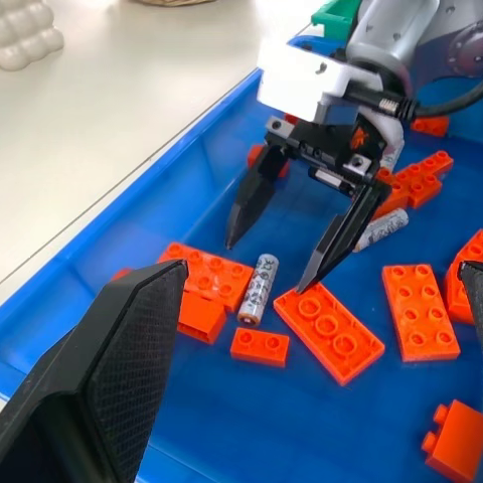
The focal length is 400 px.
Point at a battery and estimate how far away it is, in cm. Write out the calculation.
Position in the image: (259, 290)
Edge pixels: (246, 324), (272, 254)
Size in pixels = √((272 − 246)² + (324 − 254)²) = 75 px
Real size ≈ 4.6 cm
Depth = focal length × real size ÷ size in pixels = 400 × 4.6 ÷ 75 = 24.5 cm
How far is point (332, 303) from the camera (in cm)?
22.3
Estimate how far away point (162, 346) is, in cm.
8.2
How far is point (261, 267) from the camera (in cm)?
24.0
